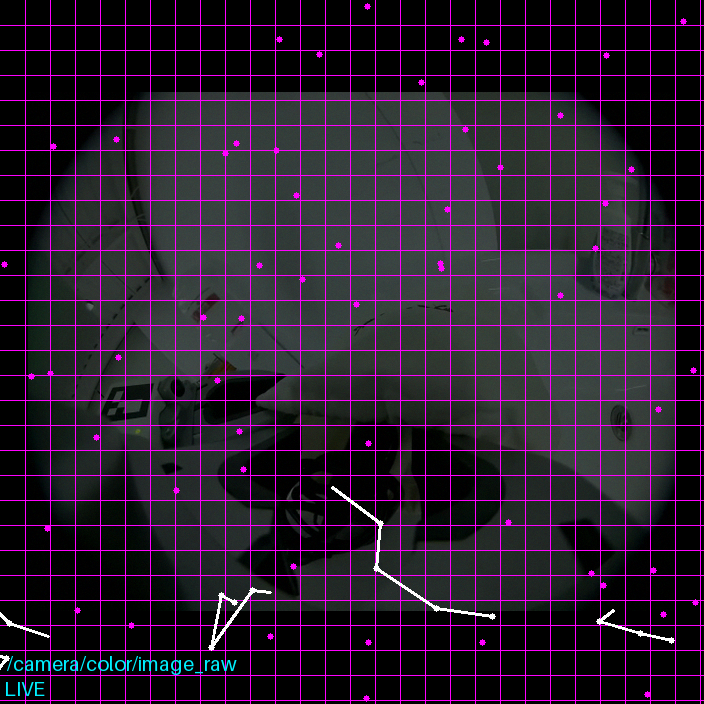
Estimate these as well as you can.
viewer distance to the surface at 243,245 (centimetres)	40.0
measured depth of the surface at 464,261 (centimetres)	20.5
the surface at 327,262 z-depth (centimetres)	34.1
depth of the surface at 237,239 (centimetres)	38.6
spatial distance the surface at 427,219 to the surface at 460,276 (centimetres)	11.1
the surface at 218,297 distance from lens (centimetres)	67.8
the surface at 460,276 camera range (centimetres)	21.1
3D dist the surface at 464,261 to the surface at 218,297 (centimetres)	108.1
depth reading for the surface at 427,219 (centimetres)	18.9
